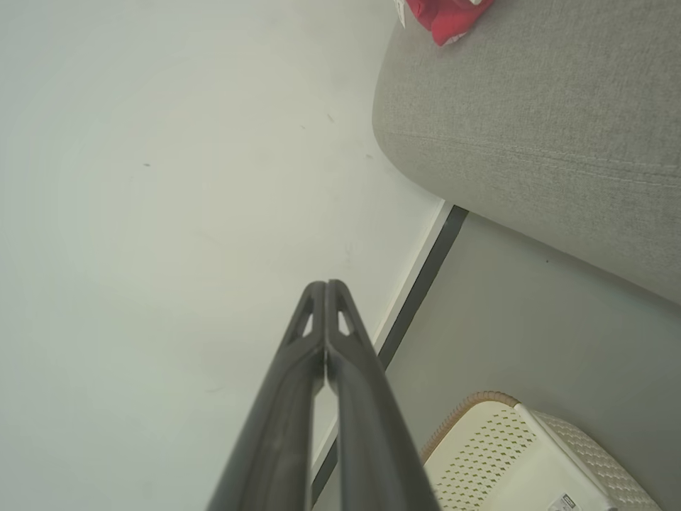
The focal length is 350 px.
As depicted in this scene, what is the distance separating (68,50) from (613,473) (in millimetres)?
804

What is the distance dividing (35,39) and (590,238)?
0.66 metres

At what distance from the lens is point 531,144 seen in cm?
21.5

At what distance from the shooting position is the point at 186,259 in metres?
0.59

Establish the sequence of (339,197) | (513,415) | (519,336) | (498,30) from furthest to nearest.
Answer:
1. (339,197)
2. (519,336)
3. (513,415)
4. (498,30)

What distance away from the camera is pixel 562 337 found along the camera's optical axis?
18.21 inches

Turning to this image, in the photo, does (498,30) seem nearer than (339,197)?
Yes

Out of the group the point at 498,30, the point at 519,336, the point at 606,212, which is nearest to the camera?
the point at 606,212

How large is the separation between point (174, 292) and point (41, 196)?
0.793 feet

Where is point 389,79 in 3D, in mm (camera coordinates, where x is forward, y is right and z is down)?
(397, 58, -201)

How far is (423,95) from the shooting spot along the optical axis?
0.32 m

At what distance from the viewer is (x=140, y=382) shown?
652 mm

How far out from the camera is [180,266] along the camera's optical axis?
59.4 cm

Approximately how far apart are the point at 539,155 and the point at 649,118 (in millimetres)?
65

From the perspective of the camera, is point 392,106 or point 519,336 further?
point 519,336

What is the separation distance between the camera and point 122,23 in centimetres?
45.5

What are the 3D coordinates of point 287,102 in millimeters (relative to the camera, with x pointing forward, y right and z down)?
(544, -80, -238)

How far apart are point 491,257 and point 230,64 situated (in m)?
0.53

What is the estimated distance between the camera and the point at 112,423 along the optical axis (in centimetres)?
66.8

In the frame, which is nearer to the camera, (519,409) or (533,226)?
(533,226)

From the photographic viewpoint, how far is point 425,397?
66.6cm

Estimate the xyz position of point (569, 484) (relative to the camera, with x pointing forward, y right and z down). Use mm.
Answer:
(405, 277, 275)

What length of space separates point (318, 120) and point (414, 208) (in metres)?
0.24
